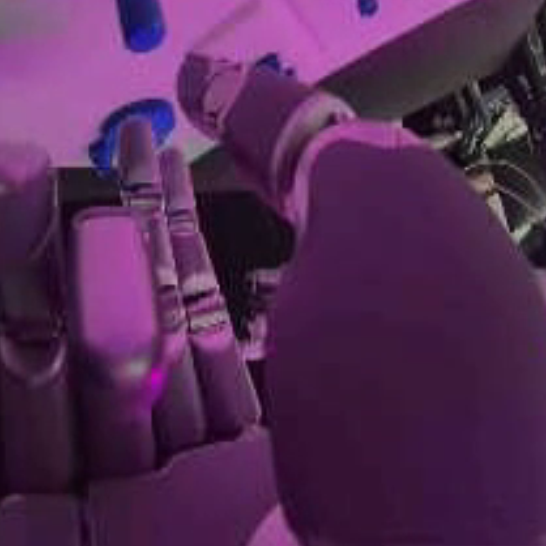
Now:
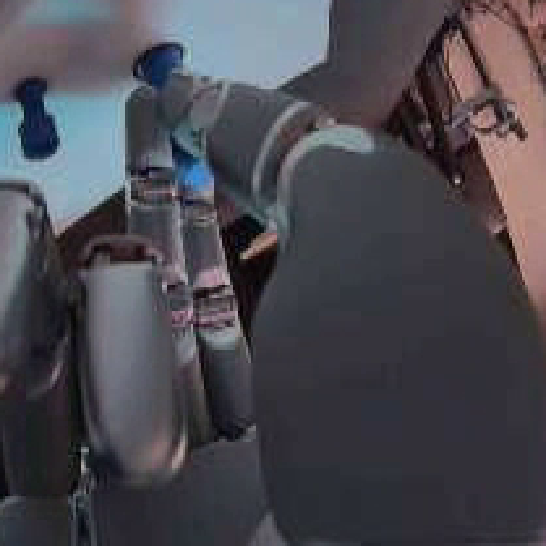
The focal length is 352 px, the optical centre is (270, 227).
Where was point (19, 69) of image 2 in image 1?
out of view
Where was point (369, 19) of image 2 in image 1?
out of view
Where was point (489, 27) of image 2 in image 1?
out of view
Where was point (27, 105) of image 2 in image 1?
out of view
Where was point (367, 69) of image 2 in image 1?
[506, 2]
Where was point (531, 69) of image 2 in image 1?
out of view
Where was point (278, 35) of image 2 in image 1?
out of view
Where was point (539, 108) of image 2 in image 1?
out of view
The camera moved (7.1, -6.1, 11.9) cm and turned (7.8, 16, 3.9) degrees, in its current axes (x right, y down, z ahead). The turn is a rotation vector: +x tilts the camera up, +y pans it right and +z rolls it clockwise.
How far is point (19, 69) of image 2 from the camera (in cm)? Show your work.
Match in image 1: out of view, so can't triangulate
Depth by eye: about 9.3 cm
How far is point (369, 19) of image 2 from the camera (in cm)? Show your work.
Match in image 1: out of view, so can't triangulate
Depth by eye: about 20.9 cm
